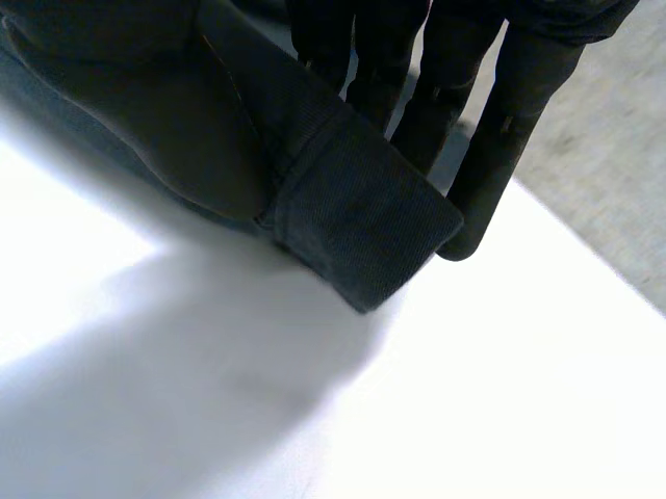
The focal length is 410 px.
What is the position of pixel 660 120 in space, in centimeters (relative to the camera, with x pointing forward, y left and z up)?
(45.0, -36.7, 14.0)

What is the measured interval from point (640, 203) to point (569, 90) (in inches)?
6.22

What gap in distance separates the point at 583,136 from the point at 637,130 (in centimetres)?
5.3

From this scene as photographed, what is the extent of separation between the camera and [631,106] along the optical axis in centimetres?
46.2

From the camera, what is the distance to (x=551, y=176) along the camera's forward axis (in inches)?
20.80

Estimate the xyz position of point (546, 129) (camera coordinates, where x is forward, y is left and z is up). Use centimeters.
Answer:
(51.9, -27.7, 14.9)

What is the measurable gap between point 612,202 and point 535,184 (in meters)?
0.09

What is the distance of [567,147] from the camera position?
0.51 meters

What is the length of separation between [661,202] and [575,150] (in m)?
0.11

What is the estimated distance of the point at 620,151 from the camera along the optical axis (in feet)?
1.57

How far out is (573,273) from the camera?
0.43 m

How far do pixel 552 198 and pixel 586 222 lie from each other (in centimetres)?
5.1

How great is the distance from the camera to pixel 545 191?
0.54 meters

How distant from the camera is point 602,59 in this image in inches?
18.46

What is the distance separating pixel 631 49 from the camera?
1.482ft

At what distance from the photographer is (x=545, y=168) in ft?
1.74

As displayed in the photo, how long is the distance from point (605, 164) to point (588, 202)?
0.158ft

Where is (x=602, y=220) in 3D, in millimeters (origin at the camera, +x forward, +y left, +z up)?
(506, -340, 31)
